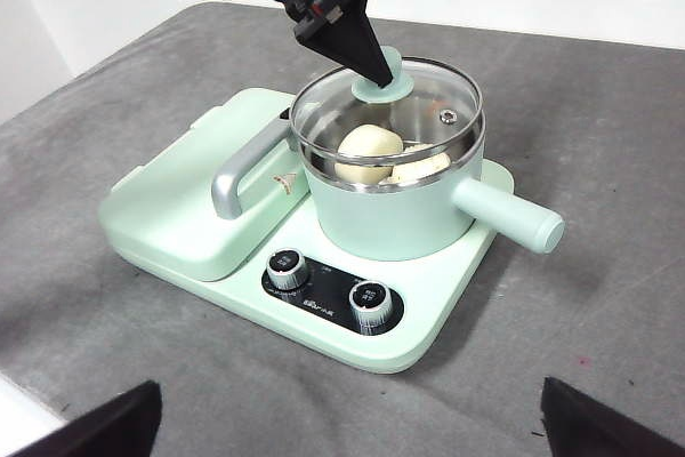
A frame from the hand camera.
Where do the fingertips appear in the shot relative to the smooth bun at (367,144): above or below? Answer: Below
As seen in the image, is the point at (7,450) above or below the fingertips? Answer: Below
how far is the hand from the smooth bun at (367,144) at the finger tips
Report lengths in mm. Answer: Around 334 millimetres
